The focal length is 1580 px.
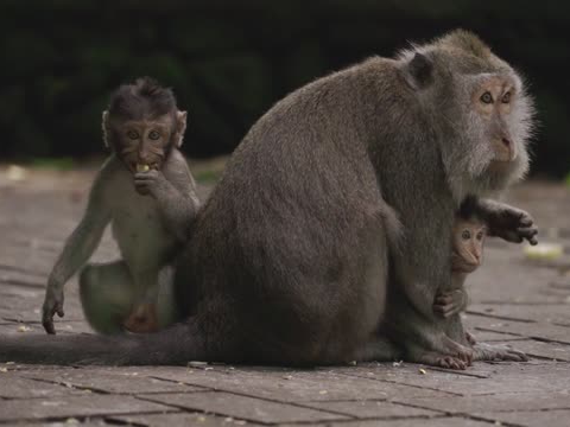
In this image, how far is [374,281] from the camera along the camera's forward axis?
5.38 meters

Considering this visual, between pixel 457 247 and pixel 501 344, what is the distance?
0.50 meters

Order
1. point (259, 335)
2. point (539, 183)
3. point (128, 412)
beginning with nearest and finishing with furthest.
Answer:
point (128, 412)
point (259, 335)
point (539, 183)

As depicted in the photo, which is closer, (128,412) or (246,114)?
(128,412)

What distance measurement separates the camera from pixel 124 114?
5413 mm

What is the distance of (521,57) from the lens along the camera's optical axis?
15.4 metres

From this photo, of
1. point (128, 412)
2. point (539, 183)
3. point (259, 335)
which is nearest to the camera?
point (128, 412)

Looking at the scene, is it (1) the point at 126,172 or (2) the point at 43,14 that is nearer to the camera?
(1) the point at 126,172

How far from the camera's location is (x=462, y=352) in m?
5.60

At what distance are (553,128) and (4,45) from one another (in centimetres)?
545

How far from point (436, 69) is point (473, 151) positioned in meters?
0.33

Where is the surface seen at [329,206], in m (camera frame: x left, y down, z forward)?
(-0.15, -0.02, 5.32)

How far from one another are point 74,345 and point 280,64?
1082 cm

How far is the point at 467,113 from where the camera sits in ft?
18.4

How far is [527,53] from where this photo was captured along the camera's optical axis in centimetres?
1538

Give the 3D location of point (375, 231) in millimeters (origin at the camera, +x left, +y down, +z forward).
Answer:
(-308, 62, 5356)

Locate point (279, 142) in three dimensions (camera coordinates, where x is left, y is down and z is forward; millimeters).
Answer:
(18, -242, 5414)

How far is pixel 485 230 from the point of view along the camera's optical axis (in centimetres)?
584

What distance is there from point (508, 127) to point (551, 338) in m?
1.07

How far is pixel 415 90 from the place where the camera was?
5630 millimetres

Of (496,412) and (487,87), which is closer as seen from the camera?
(496,412)

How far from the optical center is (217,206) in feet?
17.6

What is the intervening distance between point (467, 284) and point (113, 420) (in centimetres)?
410
